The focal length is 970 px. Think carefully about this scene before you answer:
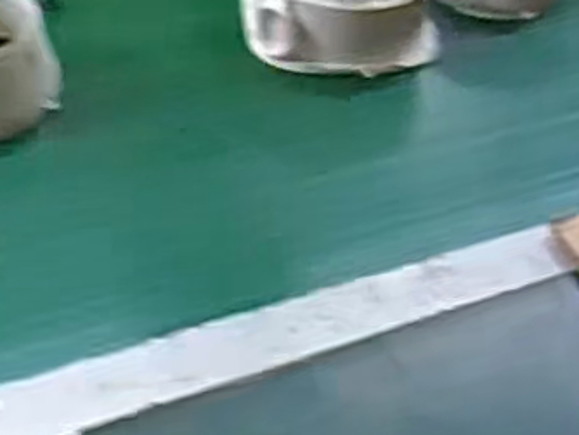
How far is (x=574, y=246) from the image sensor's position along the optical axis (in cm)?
52.9

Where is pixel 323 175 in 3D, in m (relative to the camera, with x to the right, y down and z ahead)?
(0.023, -0.028, 0.645)

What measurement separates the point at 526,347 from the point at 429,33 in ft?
1.00

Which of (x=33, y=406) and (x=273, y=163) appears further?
(x=273, y=163)

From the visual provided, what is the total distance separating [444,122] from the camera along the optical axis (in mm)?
650

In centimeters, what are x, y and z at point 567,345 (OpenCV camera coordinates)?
(14.2, 6.6, 48.9)

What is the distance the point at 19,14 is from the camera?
610 mm

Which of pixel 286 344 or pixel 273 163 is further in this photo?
pixel 273 163

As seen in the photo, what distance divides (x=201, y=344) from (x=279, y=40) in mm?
270

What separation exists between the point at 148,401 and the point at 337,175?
243mm

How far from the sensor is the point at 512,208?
1.982 feet

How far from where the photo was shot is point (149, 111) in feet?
2.19

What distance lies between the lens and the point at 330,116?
26.24 inches

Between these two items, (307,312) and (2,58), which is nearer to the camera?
(307,312)

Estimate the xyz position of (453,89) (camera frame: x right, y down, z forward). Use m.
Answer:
(0.115, -0.090, 0.675)

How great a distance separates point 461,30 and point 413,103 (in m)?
0.10

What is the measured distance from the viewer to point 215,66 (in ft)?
2.27

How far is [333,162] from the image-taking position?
25.54 inches

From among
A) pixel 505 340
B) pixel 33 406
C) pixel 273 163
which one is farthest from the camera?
pixel 273 163

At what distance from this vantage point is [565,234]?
1.760 feet

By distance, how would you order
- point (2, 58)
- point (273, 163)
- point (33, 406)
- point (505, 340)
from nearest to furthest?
point (33, 406), point (505, 340), point (2, 58), point (273, 163)

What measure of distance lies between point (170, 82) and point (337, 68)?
11.7 cm
